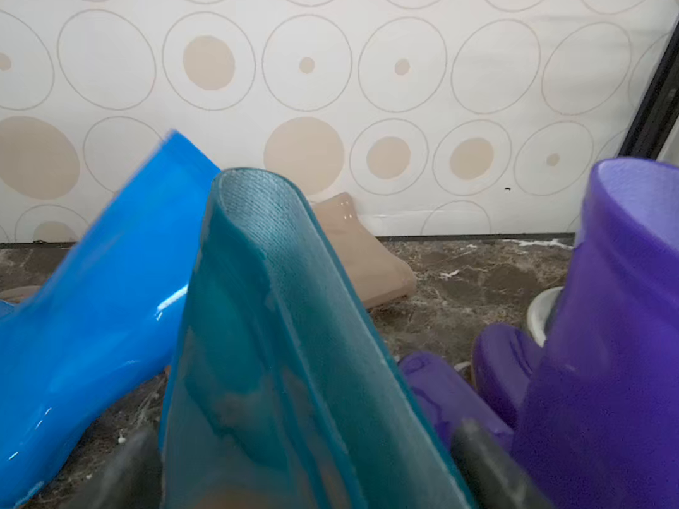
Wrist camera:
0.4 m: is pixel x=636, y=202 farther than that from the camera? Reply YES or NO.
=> NO
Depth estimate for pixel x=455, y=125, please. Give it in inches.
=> 21.3
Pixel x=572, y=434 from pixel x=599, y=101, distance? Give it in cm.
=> 49.2
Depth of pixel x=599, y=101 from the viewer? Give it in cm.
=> 54.3
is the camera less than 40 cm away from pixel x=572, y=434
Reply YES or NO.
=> YES
